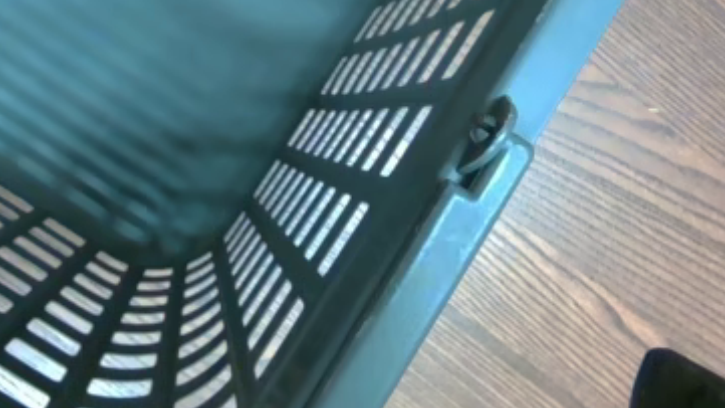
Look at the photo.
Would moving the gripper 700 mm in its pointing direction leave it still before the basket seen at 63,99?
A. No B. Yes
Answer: A
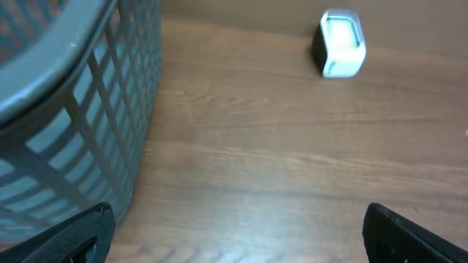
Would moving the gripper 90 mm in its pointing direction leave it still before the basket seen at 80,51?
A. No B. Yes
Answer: A
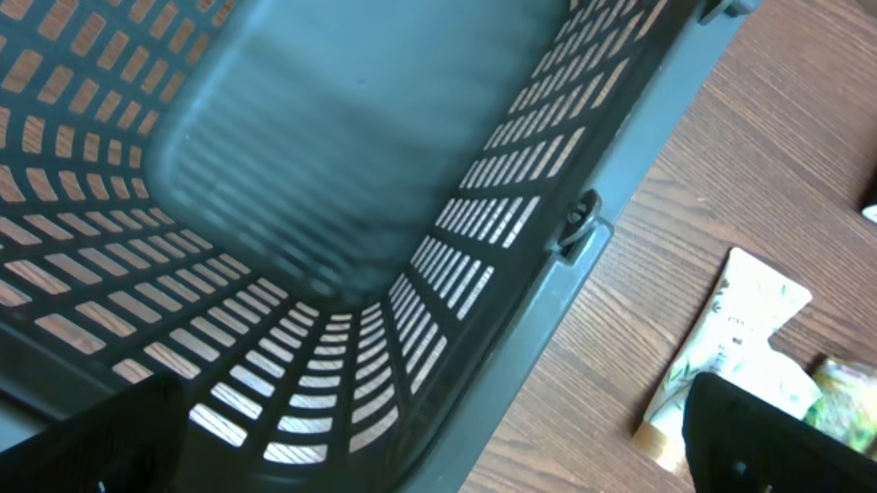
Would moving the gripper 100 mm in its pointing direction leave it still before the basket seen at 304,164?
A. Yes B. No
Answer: A
